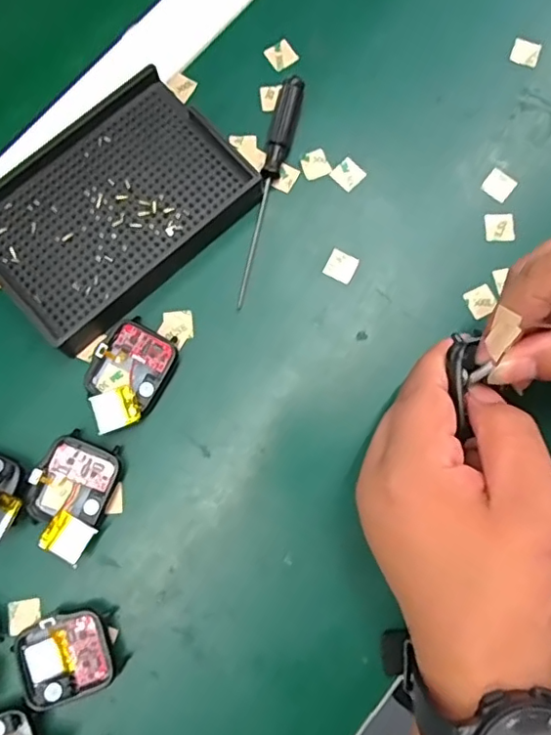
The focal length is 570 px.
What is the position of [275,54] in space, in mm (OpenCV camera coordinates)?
(0, -183, 331)

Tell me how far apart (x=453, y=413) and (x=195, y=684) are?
17.7 centimetres

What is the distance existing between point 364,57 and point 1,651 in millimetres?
372

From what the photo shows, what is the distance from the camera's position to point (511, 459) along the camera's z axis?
0.716 ft

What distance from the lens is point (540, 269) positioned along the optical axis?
0.738 feet

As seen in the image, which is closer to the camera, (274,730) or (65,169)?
(274,730)

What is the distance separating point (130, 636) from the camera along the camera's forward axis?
277 millimetres

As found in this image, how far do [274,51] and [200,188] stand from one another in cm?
10.1

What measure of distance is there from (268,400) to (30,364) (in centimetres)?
12.8

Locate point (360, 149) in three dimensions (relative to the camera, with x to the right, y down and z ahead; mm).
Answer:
(48, -123, 321)

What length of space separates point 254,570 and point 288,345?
11.6 cm

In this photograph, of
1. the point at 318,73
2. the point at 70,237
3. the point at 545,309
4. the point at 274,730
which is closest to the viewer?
the point at 545,309

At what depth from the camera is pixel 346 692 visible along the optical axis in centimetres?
27.1

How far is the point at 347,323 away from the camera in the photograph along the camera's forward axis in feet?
0.999

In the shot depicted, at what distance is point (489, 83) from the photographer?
331mm

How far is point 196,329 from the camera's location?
30.3 cm

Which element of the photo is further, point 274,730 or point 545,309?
point 274,730

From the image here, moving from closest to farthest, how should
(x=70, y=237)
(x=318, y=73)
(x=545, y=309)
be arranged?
(x=545, y=309) → (x=70, y=237) → (x=318, y=73)

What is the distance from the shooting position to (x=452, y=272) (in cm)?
30.9

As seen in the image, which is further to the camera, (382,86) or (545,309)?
(382,86)

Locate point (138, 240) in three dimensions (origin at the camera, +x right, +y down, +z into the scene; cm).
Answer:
(-7.2, -6.6, 29.7)

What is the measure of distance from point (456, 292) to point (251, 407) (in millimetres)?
127

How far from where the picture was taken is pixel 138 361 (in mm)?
293
